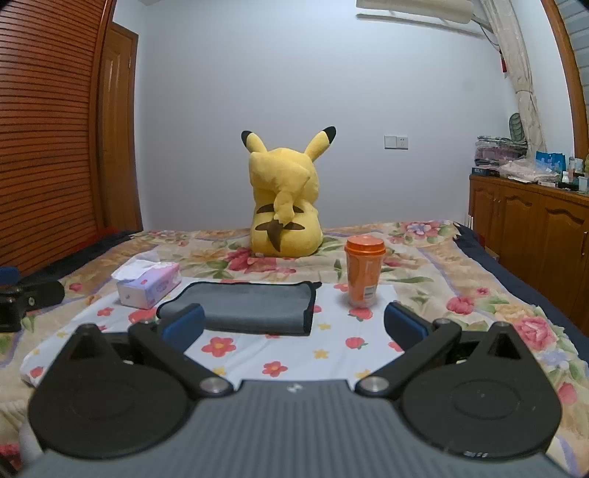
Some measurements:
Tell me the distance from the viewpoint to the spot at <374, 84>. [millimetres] 1599 millimetres.
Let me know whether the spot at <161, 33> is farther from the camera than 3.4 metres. No.
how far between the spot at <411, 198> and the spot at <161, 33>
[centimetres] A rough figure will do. 242 centimetres.
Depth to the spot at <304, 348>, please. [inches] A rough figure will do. 16 inches.
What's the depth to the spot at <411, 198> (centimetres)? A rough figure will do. 180 centimetres.
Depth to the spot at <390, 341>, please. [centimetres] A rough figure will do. 42 centimetres.
